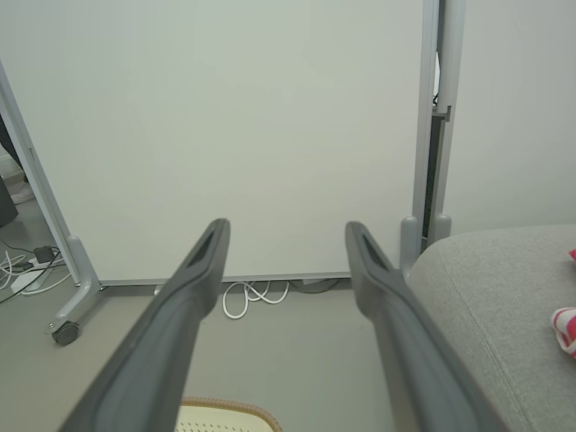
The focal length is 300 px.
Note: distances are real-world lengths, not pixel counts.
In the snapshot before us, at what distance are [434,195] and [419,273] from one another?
333 millimetres

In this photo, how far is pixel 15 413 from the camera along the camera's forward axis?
621mm

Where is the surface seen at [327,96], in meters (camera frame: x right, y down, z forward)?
(0.084, -0.260, 0.634)

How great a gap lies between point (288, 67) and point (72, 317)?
95.9 centimetres

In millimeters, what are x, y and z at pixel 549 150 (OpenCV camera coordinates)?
(586, -146, 632)

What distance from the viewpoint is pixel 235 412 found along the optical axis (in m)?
0.442

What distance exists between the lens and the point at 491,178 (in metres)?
0.676

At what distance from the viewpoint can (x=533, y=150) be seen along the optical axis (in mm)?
637

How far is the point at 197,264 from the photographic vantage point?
0.295 feet

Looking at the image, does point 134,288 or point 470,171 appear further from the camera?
point 134,288

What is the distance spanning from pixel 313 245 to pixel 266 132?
0.321 m

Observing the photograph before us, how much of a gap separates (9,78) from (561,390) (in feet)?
3.625

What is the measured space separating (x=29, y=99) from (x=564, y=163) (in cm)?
127.8

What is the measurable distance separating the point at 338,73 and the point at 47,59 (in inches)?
26.18

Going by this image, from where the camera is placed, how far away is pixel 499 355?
26.5 centimetres

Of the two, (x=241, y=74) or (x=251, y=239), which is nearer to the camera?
(x=241, y=74)

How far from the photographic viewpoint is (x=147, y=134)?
2.320 ft

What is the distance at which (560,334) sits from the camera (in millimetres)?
245

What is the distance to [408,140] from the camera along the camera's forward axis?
658 millimetres

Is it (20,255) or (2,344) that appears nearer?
(2,344)

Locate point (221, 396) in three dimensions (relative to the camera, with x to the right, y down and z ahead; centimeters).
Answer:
(-14.1, 38.3, 61.8)

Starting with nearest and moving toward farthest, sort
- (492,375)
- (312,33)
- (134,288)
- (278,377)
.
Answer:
(492,375) → (312,33) → (278,377) → (134,288)

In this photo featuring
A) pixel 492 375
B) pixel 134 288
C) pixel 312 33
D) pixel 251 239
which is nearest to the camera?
pixel 492 375
